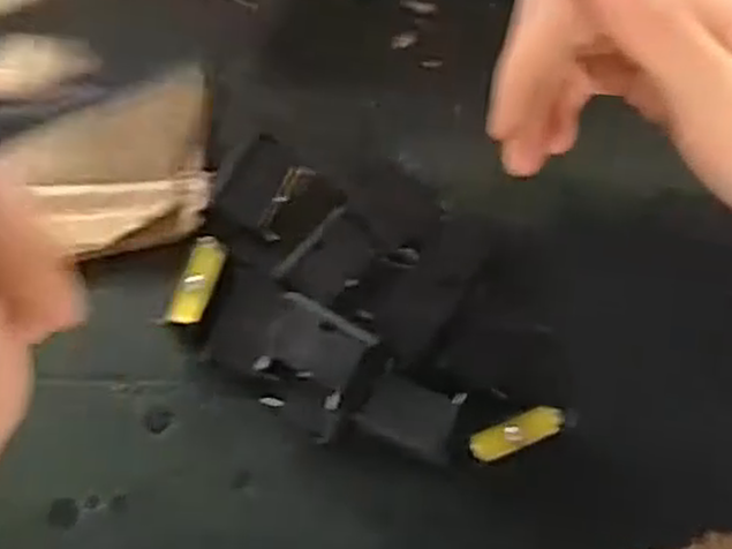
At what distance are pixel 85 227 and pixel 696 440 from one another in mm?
231

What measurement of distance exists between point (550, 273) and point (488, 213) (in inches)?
1.24

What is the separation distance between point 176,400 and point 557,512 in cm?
14.1

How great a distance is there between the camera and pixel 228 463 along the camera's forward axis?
0.321m

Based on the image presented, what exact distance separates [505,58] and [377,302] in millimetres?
113

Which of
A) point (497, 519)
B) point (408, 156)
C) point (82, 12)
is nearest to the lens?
point (82, 12)

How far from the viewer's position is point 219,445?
32.3 centimetres

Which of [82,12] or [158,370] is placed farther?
[158,370]

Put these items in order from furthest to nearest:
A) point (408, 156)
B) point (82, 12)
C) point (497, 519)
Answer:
point (408, 156) → point (497, 519) → point (82, 12)

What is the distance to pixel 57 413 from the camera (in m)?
0.319

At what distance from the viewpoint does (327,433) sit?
30.5 cm

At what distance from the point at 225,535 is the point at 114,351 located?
76 mm

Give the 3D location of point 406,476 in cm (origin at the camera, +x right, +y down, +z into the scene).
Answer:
(1.4, 6.9, 30.5)

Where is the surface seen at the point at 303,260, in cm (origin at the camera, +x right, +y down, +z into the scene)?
(-2.2, -0.5, 32.2)

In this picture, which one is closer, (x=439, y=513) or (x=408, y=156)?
(x=439, y=513)

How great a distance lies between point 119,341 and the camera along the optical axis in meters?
0.324

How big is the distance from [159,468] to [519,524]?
0.128 meters

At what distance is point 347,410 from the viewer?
305 millimetres

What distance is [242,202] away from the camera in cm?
33.0

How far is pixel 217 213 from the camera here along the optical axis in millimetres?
329

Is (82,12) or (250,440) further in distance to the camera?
(250,440)

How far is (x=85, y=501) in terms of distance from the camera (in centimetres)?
31.7

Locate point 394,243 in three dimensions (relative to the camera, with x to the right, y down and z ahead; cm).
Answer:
(1.0, -1.1, 32.0)
